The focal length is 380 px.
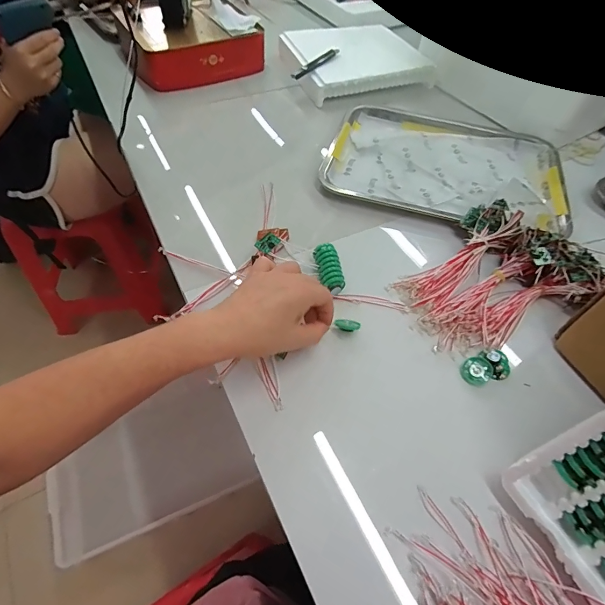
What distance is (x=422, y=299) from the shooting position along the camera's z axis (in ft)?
1.427

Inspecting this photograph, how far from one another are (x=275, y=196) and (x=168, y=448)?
82.6 centimetres

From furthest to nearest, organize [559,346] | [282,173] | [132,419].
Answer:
[132,419] > [282,173] > [559,346]

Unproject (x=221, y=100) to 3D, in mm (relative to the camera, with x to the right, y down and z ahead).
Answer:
(-147, -365, 681)

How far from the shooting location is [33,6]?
22.32 inches

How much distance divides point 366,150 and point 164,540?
967 mm

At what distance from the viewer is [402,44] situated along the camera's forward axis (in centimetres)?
72.5

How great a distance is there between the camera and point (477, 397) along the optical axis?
375mm

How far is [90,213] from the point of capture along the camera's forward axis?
0.905 meters

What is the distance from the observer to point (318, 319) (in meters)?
0.390

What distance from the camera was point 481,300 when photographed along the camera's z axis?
434 mm

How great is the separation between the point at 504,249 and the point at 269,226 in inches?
11.85

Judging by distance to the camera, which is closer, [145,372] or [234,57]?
[145,372]

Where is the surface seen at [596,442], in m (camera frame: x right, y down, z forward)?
(0.214, 0.102, 0.276)

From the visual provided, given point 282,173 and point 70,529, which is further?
point 70,529

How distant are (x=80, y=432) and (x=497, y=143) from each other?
2.266ft

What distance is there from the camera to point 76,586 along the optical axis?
2.622ft

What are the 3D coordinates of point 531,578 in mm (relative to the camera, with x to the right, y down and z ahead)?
(171, 207, 283)

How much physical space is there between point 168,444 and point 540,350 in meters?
0.954

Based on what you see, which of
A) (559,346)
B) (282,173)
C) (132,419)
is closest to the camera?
(559,346)

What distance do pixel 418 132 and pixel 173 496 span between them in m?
1.071

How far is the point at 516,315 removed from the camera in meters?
0.427
